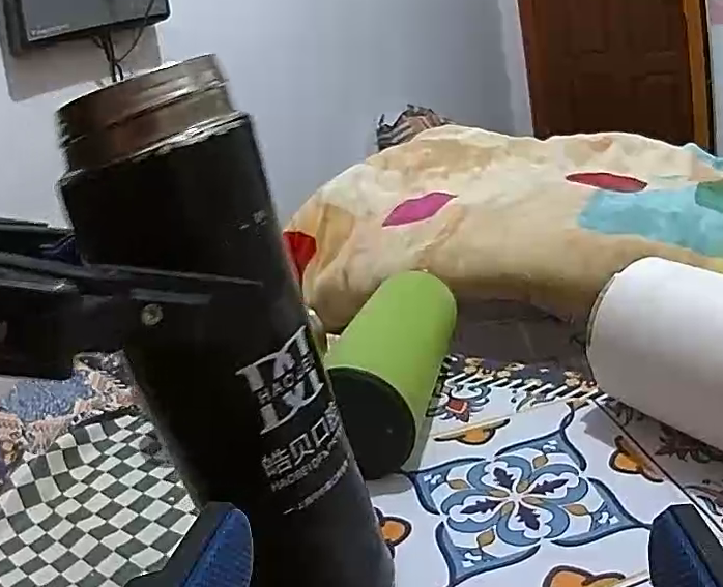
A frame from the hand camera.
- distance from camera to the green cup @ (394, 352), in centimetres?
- 33.3 centimetres
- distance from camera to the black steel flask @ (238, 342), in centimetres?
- 17.8 centimetres
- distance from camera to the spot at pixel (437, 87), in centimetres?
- 245.3 centimetres
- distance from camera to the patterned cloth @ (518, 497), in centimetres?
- 28.5 centimetres
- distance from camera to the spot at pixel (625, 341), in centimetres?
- 29.6 centimetres
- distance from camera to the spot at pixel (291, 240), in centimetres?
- 93.5 centimetres
